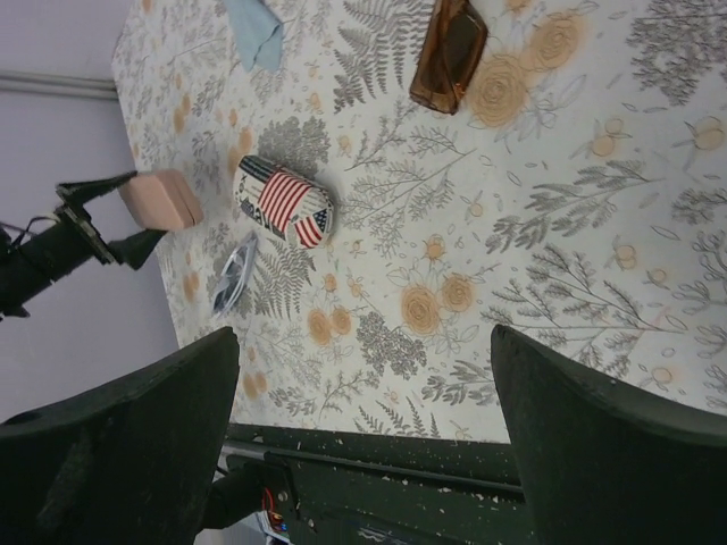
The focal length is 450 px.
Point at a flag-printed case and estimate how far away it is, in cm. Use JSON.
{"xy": [286, 203], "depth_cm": 41.5}
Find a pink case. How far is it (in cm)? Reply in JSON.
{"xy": [160, 199], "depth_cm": 51.2}
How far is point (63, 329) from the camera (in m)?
0.782
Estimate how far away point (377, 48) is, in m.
0.350
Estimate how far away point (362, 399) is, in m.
0.438
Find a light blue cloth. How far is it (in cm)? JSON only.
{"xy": [256, 27], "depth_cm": 46.2}
